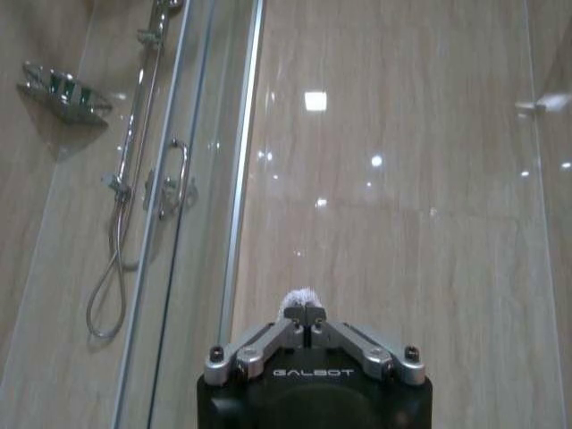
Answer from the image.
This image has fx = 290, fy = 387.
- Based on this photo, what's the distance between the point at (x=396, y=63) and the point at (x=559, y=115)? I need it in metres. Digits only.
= 0.562
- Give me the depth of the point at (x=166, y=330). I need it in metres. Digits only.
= 0.696
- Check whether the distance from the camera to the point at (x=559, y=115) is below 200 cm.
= Yes
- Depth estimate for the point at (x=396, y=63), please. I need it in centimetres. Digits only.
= 119.5
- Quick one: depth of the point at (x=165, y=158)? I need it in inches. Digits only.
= 27.6
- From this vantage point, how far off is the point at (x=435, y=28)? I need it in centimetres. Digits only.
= 120.2
